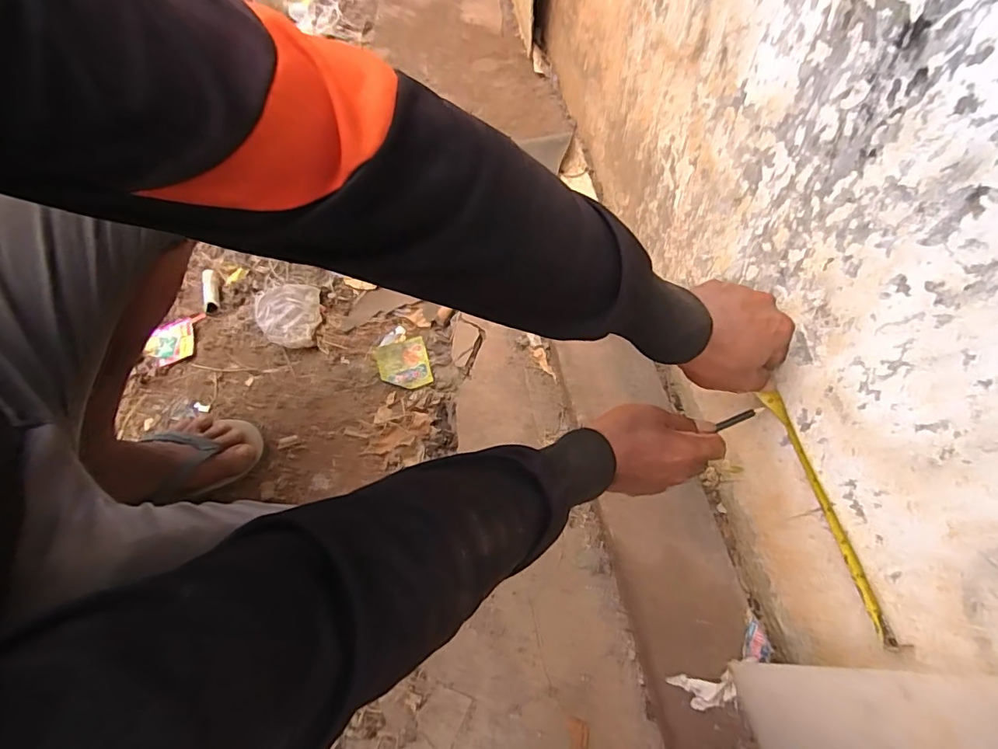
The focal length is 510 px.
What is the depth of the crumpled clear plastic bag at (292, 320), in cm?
78.5
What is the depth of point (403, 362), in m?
0.749
